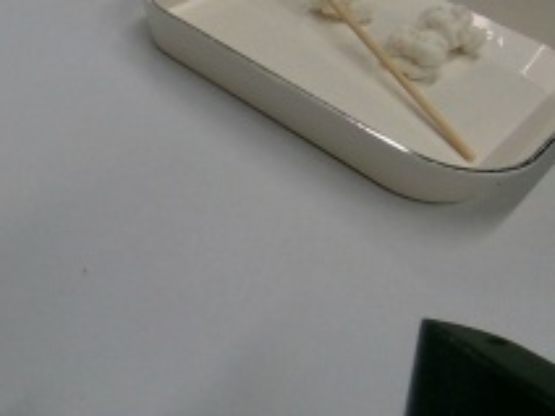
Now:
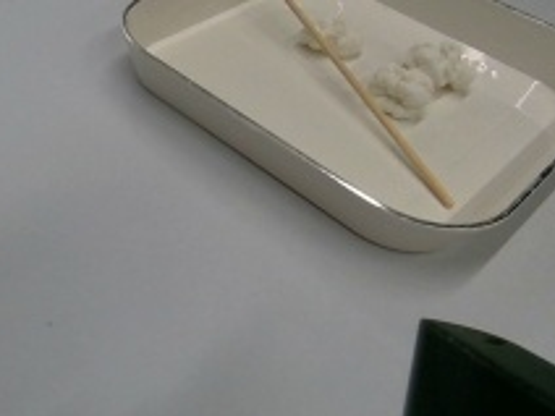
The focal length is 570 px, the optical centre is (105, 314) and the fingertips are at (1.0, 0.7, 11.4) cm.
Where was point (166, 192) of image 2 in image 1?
[192, 148]
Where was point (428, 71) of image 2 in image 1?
[441, 33]
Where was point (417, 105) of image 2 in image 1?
[434, 64]
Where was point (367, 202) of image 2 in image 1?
[396, 148]
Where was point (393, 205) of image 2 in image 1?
[421, 151]
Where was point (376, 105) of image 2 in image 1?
[393, 65]
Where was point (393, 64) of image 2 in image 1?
[407, 25]
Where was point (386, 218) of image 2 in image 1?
[414, 165]
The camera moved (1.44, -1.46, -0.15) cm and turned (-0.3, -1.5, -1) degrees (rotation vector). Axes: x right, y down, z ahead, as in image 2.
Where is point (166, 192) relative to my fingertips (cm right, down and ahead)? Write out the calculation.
Match in image 1: (192, 148)
Lens distortion: small
Without the rotation = (192, 148) rotated by (0.3, 1.5, 1) degrees = (210, 146)
Disparity in y = 146 − 192 = -46 px
Pixels from centre = 146 − 314 = -168 px
Depth = (focal length × move down − pixels from centre × move ahead) ÷ disparity = (570 × (-1.46) − (-168) × (-0.15)) ÷ (-46) = (-832.2 − 25.2) ÷ (-46) = -857.4 ÷ (-46) = 18.6 cm
Right of the camera = (x − centre x) × depth ÷ focal length = (166 − 105) × 18.6 ÷ 570 = 2.0 cm
Down from the camera = (y − centre y) × depth ÷ focal length = (192 − 314) × 18.6 ÷ 570 = -4.0 cm
Offset = (right, down, depth) − fingertips = (2.0, -4.0, 18.6) − (1.0, 0.7, 11.4) = (1.0, -4.7, 7.2) cm
If I closed now, would that point be between the fingertips? no
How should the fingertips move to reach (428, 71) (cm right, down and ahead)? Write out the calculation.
Match in image 1: (441, 33)
Lens distortion: small
Without the rotation = (441, 33) rotated by (0.3, 1.5, 1) degrees = (467, 31)
Disparity in y = 31 − 71 = -40 px
Pixels from centre = 31 − 314 = -283 px
Depth = (focal length × move down − pixels from centre × move ahead) ÷ disparity = (570 × (-1.46) − (-283) × (-0.15)) ÷ (-40) = (-832.2 − 42.45) ÷ (-40) = -874.65 ÷ (-40) = 21.9 cm
Right of the camera = (x − centre x) × depth ÷ focal length = (428 − 105) × 21.9 ÷ 570 = 12.4 cm
Down from the camera = (y − centre y) × depth ÷ focal length = (71 − 314) × 21.9 ÷ 570 = -9.3 cm
Offset = (right, down, depth) − fingertips = (12.4, -9.3, 21.9) − (1.0, 0.7, 11.4) = (11.4, -10.0, 10.5) cm
If I closed now, would that point be between the fingertips? no
